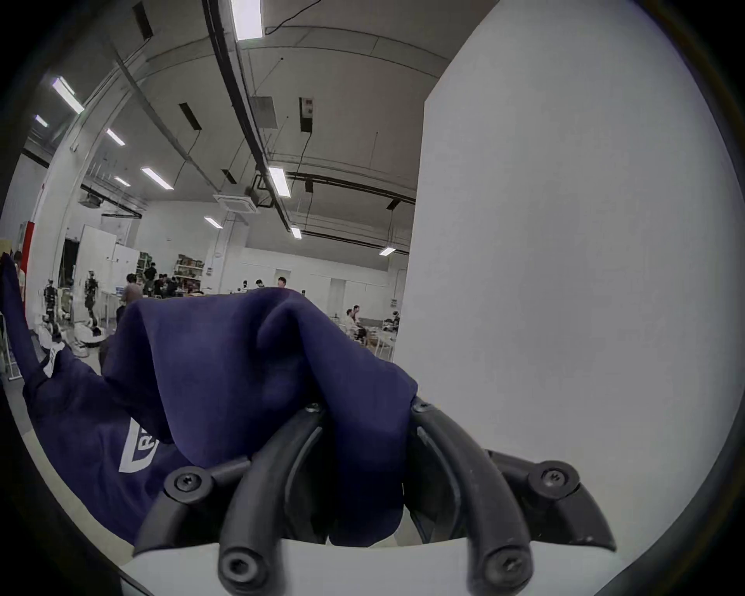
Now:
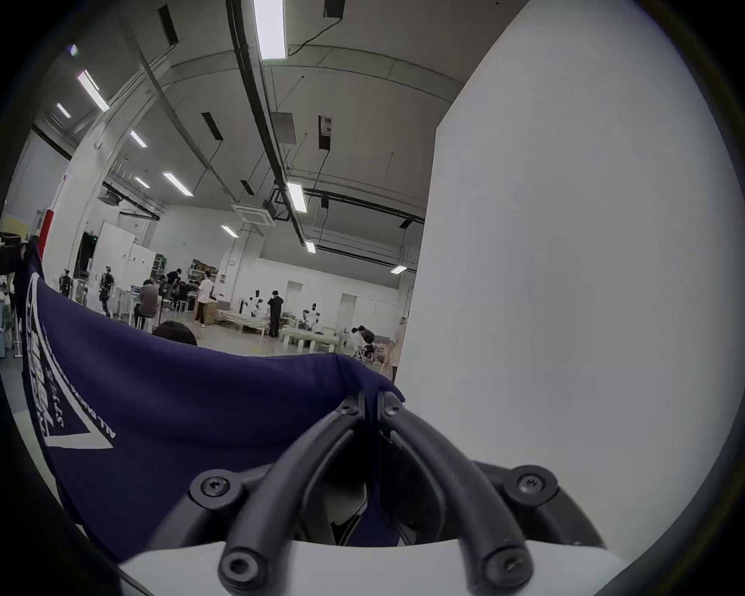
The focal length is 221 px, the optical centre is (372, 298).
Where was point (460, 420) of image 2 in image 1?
[474, 417]
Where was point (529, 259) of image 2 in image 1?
[552, 228]
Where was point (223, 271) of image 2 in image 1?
[209, 263]
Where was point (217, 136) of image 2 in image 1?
[196, 126]
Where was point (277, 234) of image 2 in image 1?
[262, 222]
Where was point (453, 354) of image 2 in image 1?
[461, 340]
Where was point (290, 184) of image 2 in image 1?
[272, 169]
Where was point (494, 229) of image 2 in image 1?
[502, 196]
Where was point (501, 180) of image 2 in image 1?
[507, 143]
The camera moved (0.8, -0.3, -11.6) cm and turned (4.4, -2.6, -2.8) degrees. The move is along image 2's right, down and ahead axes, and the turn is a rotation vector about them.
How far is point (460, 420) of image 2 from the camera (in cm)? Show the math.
Same point in image 1: (474, 417)
Lens distortion: too large to triangulate
Depth by eye ≈ 57.7 cm
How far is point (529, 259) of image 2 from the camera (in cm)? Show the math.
Same point in image 1: (552, 228)
Lens distortion: too large to triangulate
Depth by eye ≈ 46.2 cm
